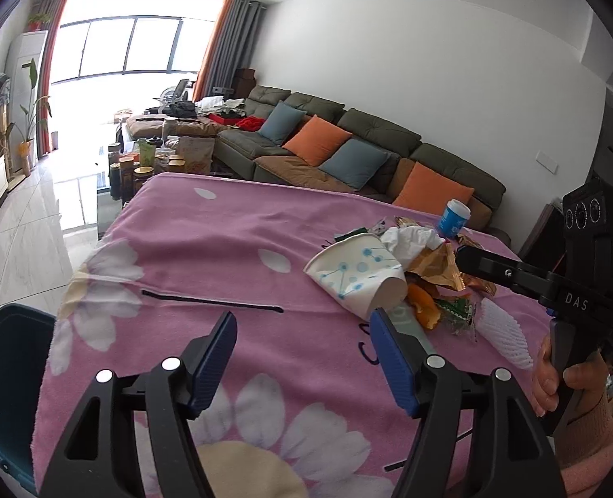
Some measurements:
> How much distance separates the camera from the point at (298, 433)? Report lengths in cm. Tell me briefly.
12.5 cm.
> How much distance separates the camera from the point at (172, 264)? Report lengths in cm. Tell me briefly.
20.5 cm.
> How much distance separates the camera from the point at (385, 353)? Report lengths in cm. Tell me briefly.
9.5 cm.
> How much distance separates the camera from the point at (162, 93)? Report lengths in cm. Tell me briefly.
293.2 cm.
> How much distance separates the camera from the point at (404, 102)? Report lengths in cm. Tell me briefly.
157.0 cm.
